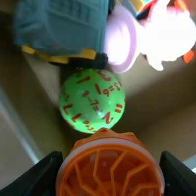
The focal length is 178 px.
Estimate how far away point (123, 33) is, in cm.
15.0
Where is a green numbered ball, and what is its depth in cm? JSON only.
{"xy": [92, 100], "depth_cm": 14.4}
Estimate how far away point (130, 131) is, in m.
0.226
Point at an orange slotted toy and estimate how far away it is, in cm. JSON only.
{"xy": [105, 152], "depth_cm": 8.0}
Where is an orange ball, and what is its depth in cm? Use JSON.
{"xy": [106, 174], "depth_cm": 8.0}
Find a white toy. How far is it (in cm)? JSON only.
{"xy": [166, 32], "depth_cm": 16.4}
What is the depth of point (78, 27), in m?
0.114
